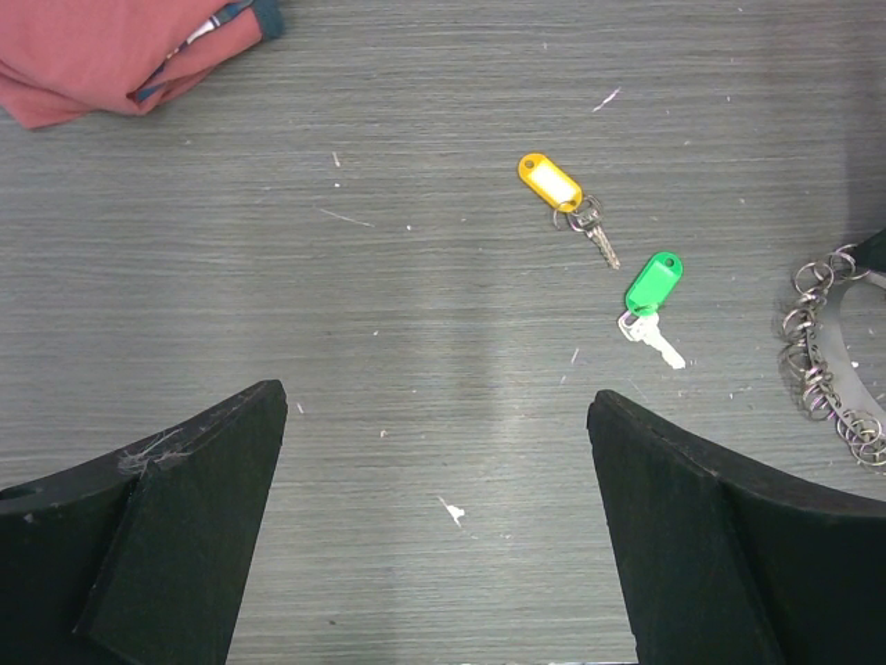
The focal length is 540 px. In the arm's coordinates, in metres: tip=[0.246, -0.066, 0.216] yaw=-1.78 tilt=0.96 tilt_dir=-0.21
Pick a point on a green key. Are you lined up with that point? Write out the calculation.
Green key: pixel (651, 290)
Where the gripper would land, going straight down: (438, 386)
Offset right in the image ≈ 0.138 m
Offset up in the image ≈ 0.063 m
Image right, in the arm's axes = (cos(yaw), sin(yaw)) = (cos(-1.78), sin(-1.78)) = (-0.208, -0.978)
Image up, in the arm's axes = (-sin(yaw), cos(yaw)) = (0.978, -0.208)
Move = offset right * image right + offset up * image up = 0.138 * (-0.208, -0.978) + 0.063 * (0.978, -0.208) = (0.033, -0.148) m
New position = tip + move = (0.246, -0.066) + (0.033, -0.148) = (0.279, -0.214) m
Length of the move = sqrt(0.033^2 + (-0.148)^2) = 0.152 m
Lined up (within 0.02 m)? 0.152 >= 0.02, so no
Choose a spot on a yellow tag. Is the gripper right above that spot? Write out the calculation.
Yellow tag: pixel (540, 172)
Where the gripper would land, going straight down: (438, 386)
Offset right in the image ≈ 0.065 m
Offset up in the image ≈ 0.140 m
Image right, in the arm's axes = (cos(yaw), sin(yaw)) = (cos(-1.78), sin(-1.78)) = (-0.208, -0.978)
Image up, in the arm's axes = (-sin(yaw), cos(yaw)) = (0.978, -0.208)
Move = offset right * image right + offset up * image up = 0.065 * (-0.208, -0.978) + 0.140 * (0.978, -0.208) = (0.123, -0.093) m
New position = tip + move = (0.246, -0.066) + (0.123, -0.093) = (0.369, -0.159) m
Length of the move = sqrt(0.123^2 + (-0.093)^2) = 0.154 m
Lined up (within 0.02 m)? 0.154 >= 0.02, so no
